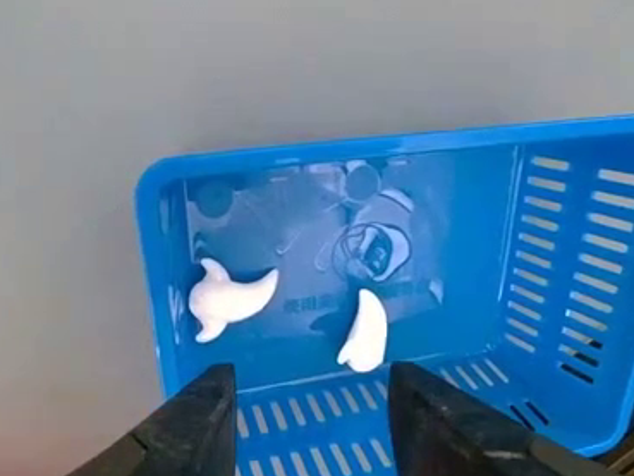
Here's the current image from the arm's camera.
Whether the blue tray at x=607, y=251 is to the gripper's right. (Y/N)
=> Y.
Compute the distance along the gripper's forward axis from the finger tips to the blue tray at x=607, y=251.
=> 0.077 m.
